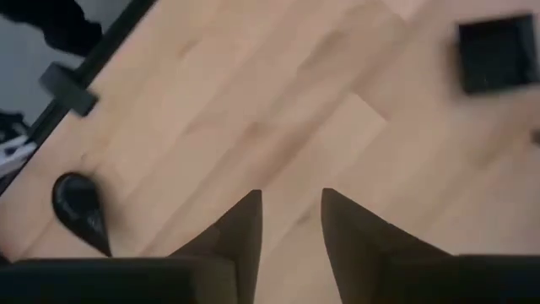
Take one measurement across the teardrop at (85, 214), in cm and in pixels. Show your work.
Physical span ~ 4.2 cm
Opposite edges: (59, 219), (103, 212)
Apparent span = sqrt((103 - 59)**2 + (219 - 212)**2) = 45 px
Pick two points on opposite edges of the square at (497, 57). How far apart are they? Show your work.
Physical span ~ 6.2 cm
Opposite edges: (492, 17), (502, 90)
Apparent span = sqrt((502 - 492)**2 + (90 - 17)**2) = 74 px
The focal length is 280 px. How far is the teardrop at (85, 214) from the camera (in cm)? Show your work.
Distance from the camera = focal length * physical span / apparent span = 280 * 4.2 / 45 = 26.1 cm
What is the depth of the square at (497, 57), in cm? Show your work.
Distance from the camera = focal length * physical span / apparent span = 280 * 6.2 / 74 = 23.5 cm
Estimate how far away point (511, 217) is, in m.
0.242
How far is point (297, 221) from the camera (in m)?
0.256
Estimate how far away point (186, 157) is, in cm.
26.2
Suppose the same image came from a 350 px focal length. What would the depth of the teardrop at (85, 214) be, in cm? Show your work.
Distance from the camera = focal length * physical span / apparent span = 350 * 4.2 / 45 = 32.7 cm
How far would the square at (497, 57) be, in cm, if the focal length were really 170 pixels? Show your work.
Distance from the camera = focal length * physical span / apparent span = 170 * 6.2 / 74 = 14.2 cm
